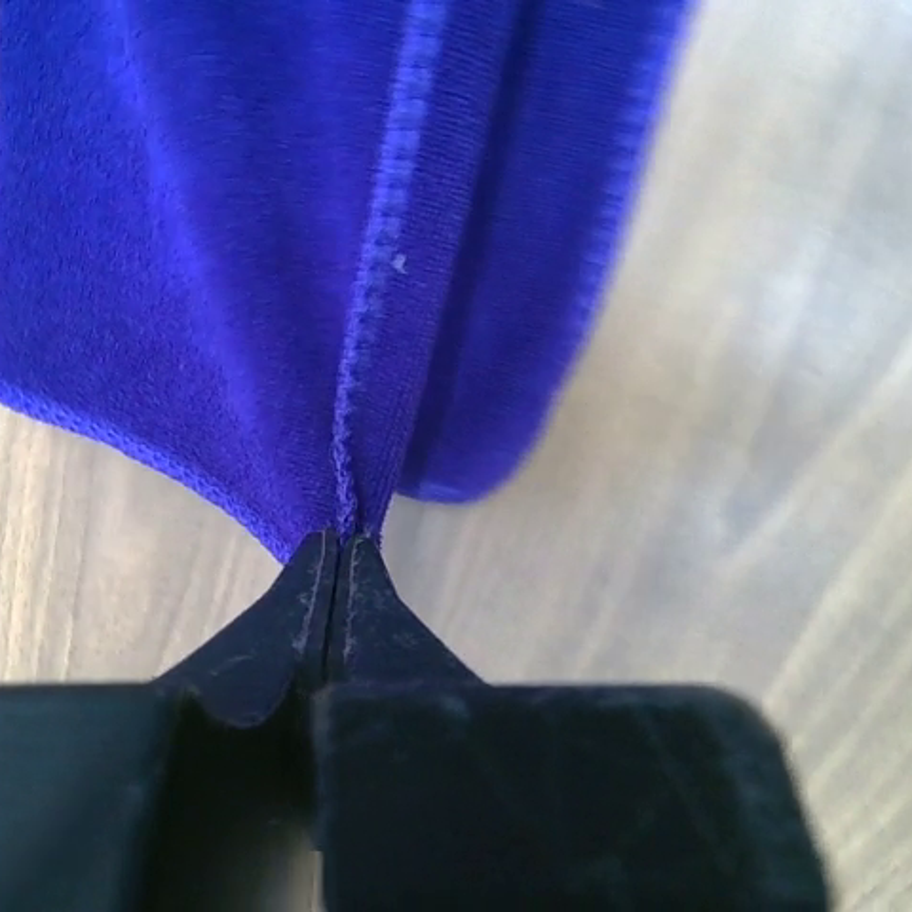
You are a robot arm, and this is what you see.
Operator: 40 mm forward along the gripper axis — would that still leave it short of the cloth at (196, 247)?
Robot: yes
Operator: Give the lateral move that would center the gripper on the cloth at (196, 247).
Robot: Around 33 mm to the left.
